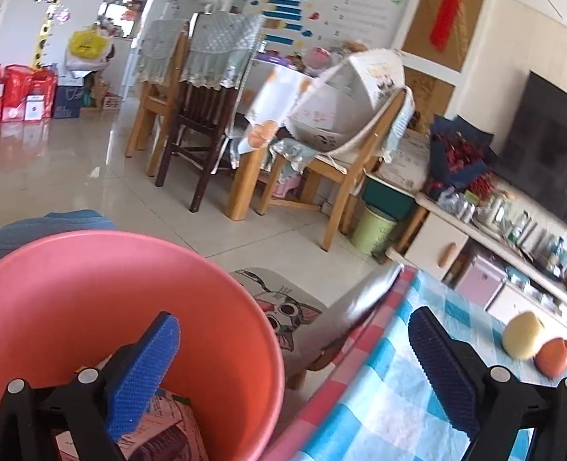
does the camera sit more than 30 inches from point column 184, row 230 yep
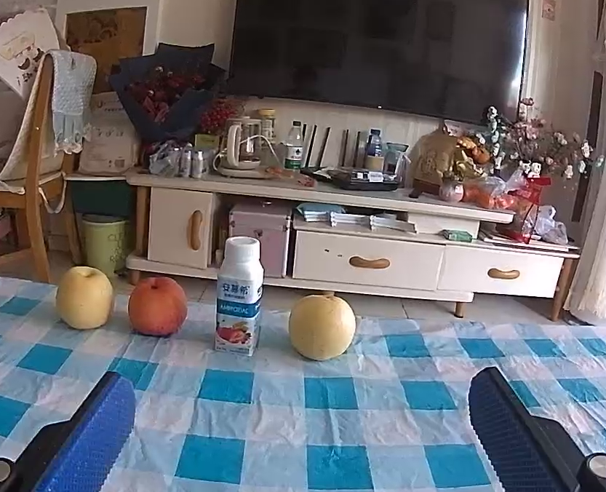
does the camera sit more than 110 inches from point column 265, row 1 nope
